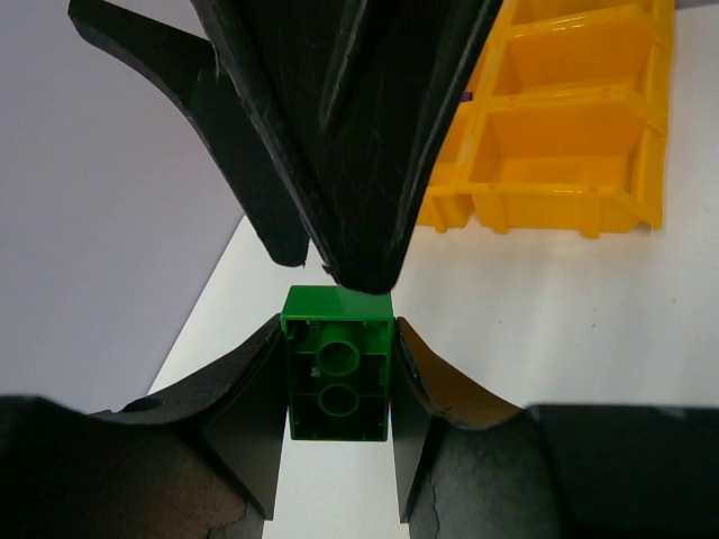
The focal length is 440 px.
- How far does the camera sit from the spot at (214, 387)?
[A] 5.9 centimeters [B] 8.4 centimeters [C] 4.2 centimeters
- B
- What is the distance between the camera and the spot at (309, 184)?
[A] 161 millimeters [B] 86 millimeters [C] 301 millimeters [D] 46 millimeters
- B
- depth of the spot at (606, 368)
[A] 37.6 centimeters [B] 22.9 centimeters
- A
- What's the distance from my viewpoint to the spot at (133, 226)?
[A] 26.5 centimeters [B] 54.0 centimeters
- B
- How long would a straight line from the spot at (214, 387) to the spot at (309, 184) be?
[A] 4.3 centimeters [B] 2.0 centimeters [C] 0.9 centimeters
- A
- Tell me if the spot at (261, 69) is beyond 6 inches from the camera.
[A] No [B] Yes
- A
